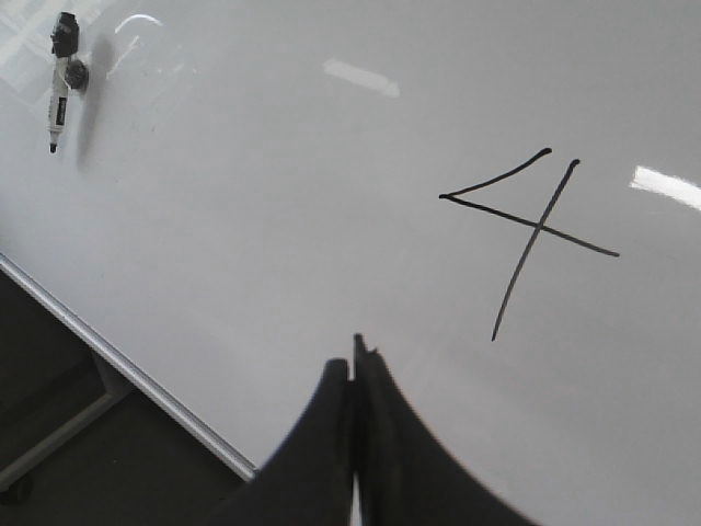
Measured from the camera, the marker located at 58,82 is 21 in away.
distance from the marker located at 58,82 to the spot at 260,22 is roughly 9 in
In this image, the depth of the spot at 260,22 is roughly 17 in.
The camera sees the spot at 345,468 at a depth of 3 in.
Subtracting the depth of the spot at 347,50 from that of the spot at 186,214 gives 3 in.
